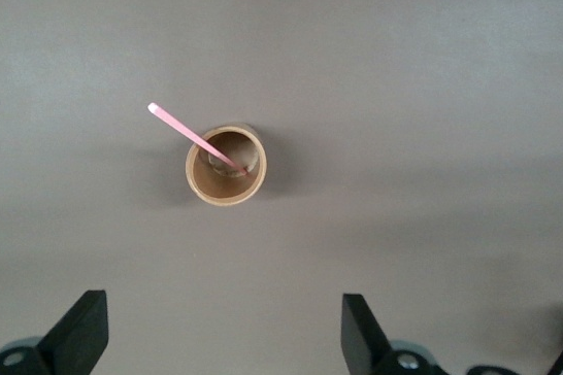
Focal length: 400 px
Forward gap along the gripper's axis between gripper tips and the chopstick at (193, 135)? Answer in metres. Answer: 0.22
Find the gripper displacement, left-right and up-down in the camera view, that aligns it with the chopstick at (193, 135). Answer in metres. Use signs: + is right and down. Answer: (-0.04, -0.05)
